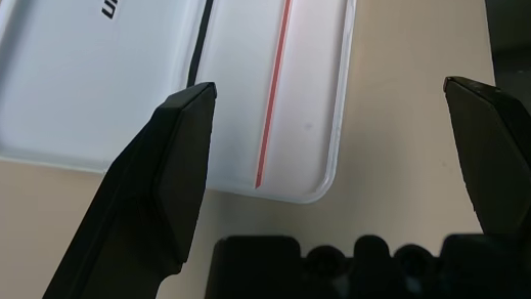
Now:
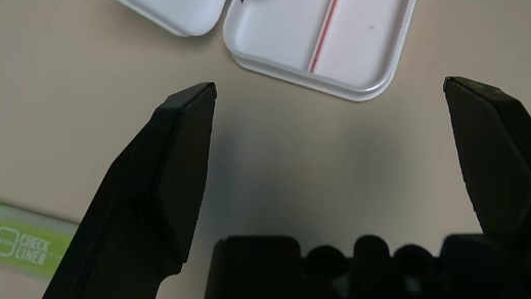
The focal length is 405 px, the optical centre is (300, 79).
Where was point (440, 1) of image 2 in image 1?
[369, 88]
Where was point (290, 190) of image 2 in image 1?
out of view
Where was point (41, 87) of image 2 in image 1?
[4, 242]
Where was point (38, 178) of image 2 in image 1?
out of view
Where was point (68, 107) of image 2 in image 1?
[32, 257]
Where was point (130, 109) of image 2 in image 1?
hidden
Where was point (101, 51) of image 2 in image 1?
[59, 195]
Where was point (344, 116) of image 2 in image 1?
[296, 219]
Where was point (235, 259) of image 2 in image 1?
on the gripper
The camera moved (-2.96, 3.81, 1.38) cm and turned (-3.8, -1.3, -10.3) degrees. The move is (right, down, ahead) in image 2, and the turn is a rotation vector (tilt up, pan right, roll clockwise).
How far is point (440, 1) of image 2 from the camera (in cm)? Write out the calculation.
Match in image 1: (369, 88)
Lens distortion: small
Without the rotation = (369, 88) rotated by (3.8, 1.3, 10.3) degrees = (378, 74)
Parallax in y = 74 - 1 = 73 px
Pixels from centre = 74 - 79 = -5 px
Depth = (focal length × move down - pixels from centre × move ahead) / parallax = (405 × 3.81 - (-5) × 1.38) / 73 = (1543.05 - (-6.9)) / 73 = 1549.95 / 73 = 21.2 cm
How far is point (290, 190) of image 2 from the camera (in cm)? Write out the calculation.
Match in image 1: out of view, so can't triangulate
Depth ≈ 18.6 cm
